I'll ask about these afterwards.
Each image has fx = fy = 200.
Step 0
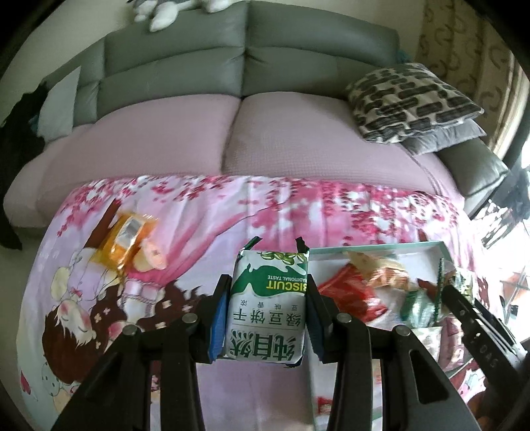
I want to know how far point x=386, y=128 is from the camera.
43.3 cm.
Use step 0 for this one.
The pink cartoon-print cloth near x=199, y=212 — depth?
30.8 cm.
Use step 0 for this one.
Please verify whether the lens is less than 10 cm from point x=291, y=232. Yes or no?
No.
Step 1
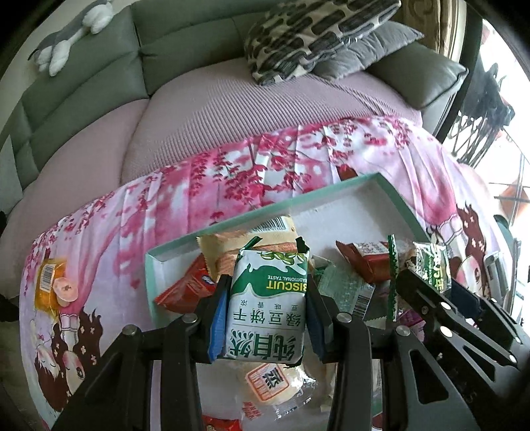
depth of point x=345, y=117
32.5 cm.
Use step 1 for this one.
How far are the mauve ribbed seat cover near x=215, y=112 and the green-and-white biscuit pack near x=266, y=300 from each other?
38.1 cm.
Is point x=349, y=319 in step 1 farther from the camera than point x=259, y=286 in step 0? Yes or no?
No.
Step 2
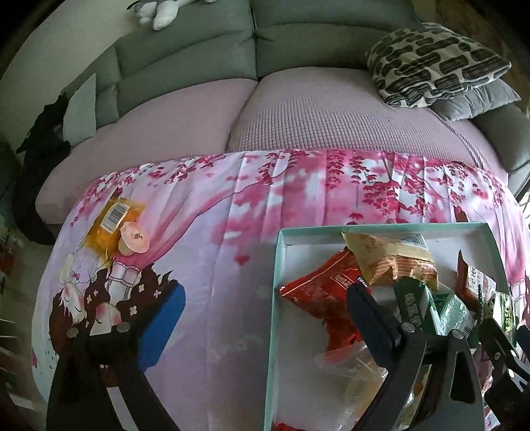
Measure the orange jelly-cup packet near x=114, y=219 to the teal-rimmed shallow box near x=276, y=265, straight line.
23.1 cm.
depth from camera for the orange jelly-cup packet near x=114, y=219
22.8 cm.
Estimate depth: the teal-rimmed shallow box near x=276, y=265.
17.8 cm.
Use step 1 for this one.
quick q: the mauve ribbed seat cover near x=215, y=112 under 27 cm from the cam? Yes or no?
No.
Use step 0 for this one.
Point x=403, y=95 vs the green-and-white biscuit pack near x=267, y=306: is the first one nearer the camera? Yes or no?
No.
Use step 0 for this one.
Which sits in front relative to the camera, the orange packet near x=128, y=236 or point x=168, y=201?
The orange packet near x=128, y=236.
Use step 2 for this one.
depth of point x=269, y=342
16.5 cm.
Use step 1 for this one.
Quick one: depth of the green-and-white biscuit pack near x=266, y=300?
9.8 cm.
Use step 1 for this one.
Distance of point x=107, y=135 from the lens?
44.3 cm.
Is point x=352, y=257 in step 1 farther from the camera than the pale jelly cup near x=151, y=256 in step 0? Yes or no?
No.
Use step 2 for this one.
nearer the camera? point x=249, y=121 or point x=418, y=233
Point x=418, y=233.
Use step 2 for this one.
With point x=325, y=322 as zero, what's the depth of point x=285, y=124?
20.0 cm.
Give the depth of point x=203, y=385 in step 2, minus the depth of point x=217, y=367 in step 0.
-4.1 cm.
